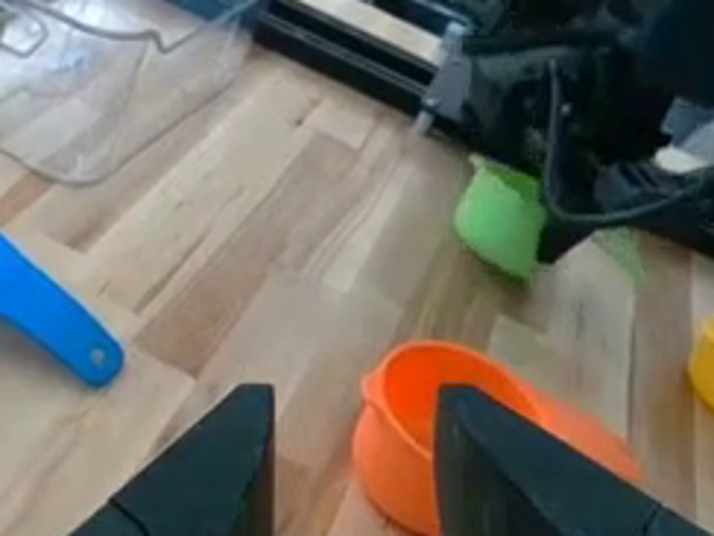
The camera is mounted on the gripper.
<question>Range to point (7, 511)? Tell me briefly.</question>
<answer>In this image, the depth of point (7, 511) is roughly 37 centimetres.</answer>
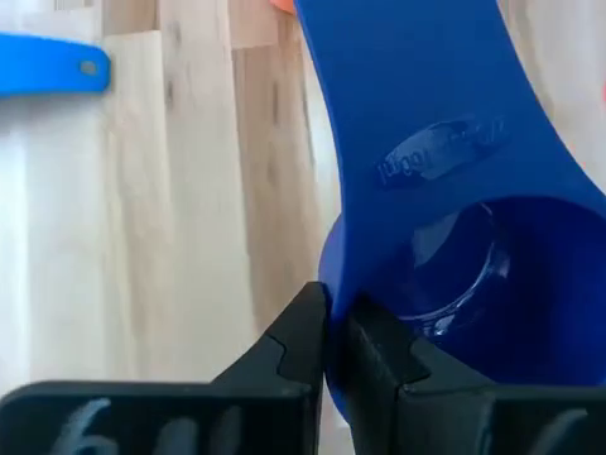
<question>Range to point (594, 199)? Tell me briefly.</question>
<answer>In this image, the depth of point (594, 199) is roughly 9 centimetres.</answer>
